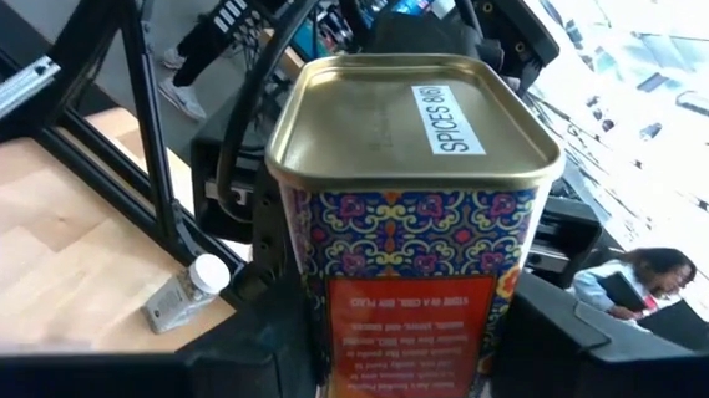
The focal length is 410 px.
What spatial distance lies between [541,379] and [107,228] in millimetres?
557

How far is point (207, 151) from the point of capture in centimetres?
18.0

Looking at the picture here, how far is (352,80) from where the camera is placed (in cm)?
9.2

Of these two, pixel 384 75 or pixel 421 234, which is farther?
pixel 384 75

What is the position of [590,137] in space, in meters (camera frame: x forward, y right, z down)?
(3.984, 2.335, -0.611)

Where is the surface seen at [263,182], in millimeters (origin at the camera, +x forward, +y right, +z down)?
(170, -38, -7)

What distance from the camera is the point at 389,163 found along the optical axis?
0.213ft

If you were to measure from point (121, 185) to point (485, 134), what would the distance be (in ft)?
1.894

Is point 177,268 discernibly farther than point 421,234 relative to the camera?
Yes

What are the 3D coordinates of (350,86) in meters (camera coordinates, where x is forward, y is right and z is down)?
(0.090, -0.001, -0.025)

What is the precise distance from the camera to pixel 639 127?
375.3cm

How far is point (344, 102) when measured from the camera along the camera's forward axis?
0.273ft

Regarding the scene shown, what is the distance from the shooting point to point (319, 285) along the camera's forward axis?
72 millimetres

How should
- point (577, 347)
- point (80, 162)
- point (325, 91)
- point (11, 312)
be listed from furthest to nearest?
point (80, 162), point (11, 312), point (325, 91), point (577, 347)

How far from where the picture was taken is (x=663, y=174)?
3582 millimetres

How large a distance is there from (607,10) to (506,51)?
15.255ft

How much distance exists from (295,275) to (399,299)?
26mm

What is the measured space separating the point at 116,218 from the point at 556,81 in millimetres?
4510

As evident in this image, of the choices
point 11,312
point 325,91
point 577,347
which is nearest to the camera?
point 577,347

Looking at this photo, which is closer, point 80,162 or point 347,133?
point 347,133

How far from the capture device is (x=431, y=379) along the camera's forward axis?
84 mm

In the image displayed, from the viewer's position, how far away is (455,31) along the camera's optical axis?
0.532ft

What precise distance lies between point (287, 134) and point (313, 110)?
1.1 centimetres
